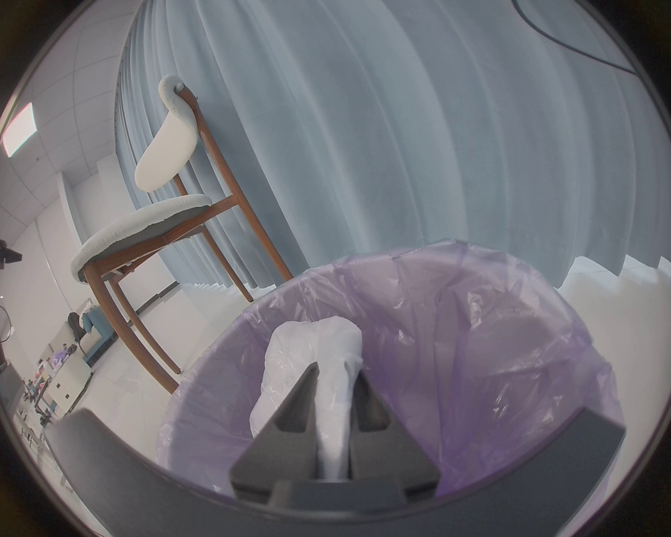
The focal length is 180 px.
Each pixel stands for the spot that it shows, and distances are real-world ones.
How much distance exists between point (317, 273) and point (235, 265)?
742 millimetres

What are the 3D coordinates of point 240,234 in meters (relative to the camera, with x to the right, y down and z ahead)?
(-0.365, -0.136, 0.644)

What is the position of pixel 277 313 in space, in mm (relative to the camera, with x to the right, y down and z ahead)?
(-52, 41, 159)

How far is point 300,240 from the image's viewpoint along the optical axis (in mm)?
474

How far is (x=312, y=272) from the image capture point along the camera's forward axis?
0.560ft

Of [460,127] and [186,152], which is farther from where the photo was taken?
[186,152]

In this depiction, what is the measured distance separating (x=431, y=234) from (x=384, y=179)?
0.543 ft

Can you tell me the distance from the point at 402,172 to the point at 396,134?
0.251 feet

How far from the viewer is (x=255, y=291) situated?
31.64 inches

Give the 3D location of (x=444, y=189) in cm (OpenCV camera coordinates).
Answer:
(19.4, -14.0, 27.1)

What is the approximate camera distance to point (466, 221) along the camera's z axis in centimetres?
26.0

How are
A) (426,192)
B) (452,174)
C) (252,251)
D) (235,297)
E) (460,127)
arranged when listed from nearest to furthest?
(460,127), (452,174), (426,192), (252,251), (235,297)

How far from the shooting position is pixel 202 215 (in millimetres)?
388

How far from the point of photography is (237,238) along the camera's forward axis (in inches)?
25.98

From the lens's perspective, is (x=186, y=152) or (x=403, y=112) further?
(x=186, y=152)

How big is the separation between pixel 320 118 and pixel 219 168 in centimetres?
29.5

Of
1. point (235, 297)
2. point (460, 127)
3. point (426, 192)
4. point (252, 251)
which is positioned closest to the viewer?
point (460, 127)

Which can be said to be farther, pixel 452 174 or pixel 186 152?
pixel 186 152

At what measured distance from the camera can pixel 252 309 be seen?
0.151 metres

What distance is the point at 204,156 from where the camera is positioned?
500 millimetres

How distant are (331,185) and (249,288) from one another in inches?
25.13

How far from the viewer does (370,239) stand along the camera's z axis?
35.4 centimetres
